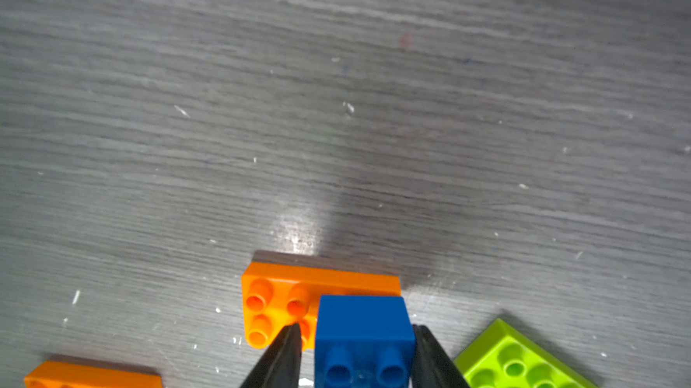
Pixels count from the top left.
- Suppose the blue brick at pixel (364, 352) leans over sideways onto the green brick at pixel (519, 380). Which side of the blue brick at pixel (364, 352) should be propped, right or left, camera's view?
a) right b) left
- a) right
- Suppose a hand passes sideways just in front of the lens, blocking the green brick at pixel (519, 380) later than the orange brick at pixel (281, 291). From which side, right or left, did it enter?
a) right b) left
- b) left
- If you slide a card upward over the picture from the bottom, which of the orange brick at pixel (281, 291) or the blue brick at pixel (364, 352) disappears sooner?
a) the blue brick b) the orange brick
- a) the blue brick
